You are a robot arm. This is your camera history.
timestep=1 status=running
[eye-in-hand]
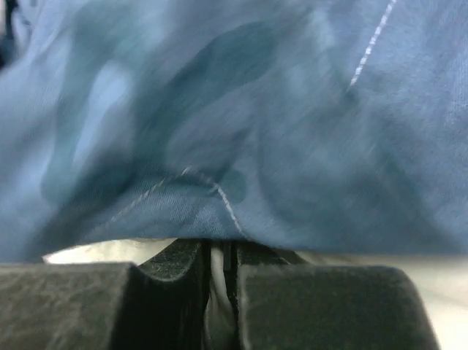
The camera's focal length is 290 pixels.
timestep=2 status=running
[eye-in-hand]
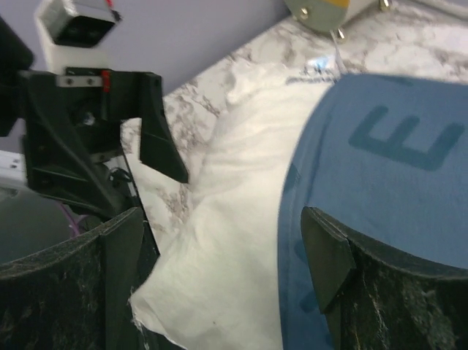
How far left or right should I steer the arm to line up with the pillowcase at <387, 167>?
Right 4 in.
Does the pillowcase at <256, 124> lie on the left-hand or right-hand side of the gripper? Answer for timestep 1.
Right.
